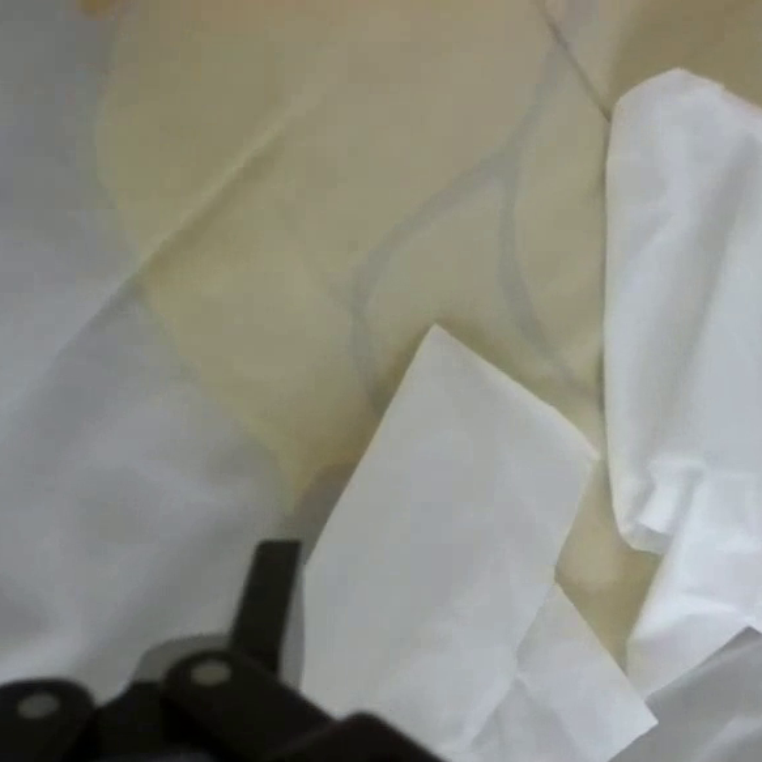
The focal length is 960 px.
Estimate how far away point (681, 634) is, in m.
0.276
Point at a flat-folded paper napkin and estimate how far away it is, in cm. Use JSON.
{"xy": [447, 535], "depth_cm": 23.6}
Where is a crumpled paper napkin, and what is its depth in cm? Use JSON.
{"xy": [741, 328], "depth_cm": 23.2}
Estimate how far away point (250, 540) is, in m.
0.230
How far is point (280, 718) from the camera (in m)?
0.104
